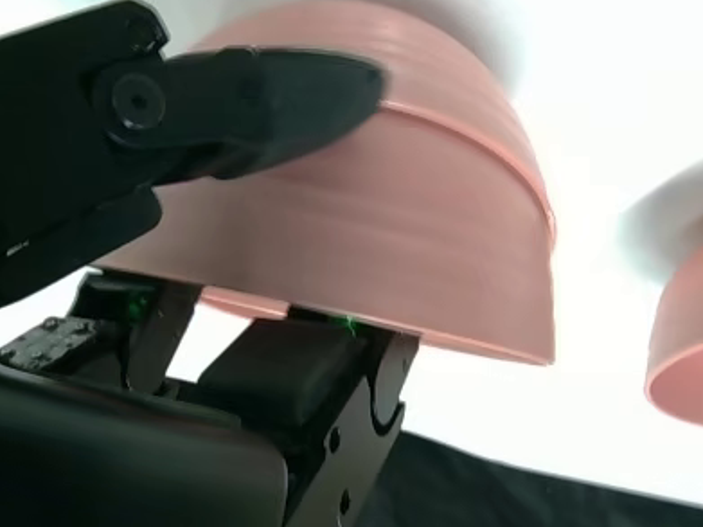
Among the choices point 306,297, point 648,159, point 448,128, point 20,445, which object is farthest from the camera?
point 648,159

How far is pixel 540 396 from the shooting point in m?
0.47

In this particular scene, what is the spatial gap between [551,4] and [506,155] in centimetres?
6.8

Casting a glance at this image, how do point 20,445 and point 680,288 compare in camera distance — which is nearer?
point 20,445

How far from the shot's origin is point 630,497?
2.896 ft

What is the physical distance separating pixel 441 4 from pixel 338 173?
9.4 cm

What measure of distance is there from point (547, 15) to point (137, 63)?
0.14 metres

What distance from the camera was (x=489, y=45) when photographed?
21.0cm

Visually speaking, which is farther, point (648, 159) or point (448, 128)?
point (648, 159)

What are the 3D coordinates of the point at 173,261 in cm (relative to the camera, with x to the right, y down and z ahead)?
(-3.0, 0.0, 12.0)

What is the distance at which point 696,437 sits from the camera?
1.681 feet

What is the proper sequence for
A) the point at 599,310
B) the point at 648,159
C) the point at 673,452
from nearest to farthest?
the point at 648,159
the point at 599,310
the point at 673,452

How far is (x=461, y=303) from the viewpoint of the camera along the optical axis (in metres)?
0.14

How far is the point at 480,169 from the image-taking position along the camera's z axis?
148mm

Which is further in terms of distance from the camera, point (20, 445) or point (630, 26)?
point (630, 26)

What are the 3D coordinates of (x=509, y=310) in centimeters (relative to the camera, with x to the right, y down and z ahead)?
(3.3, 1.0, 14.9)

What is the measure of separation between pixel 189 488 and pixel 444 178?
0.08 meters

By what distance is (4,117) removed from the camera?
0.08 m

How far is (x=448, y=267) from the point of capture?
135 mm

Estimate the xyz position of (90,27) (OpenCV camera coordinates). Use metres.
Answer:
(-0.031, -0.028, 0.084)

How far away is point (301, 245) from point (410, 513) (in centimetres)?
69.5

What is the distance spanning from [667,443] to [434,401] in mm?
186

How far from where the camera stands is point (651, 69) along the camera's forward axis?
0.21 meters
